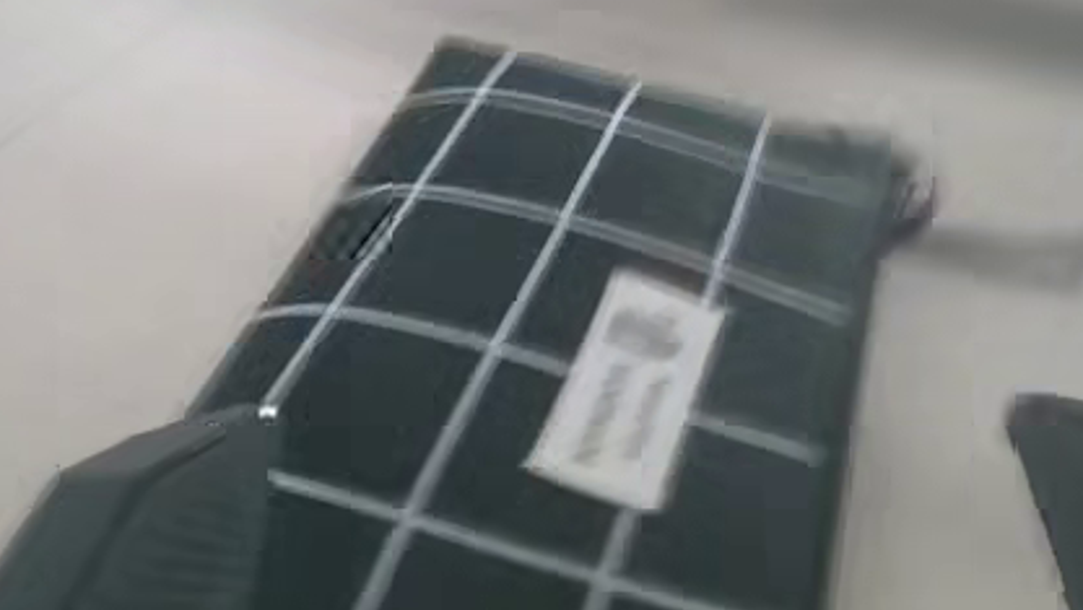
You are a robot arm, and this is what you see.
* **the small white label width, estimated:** 1.0 inches
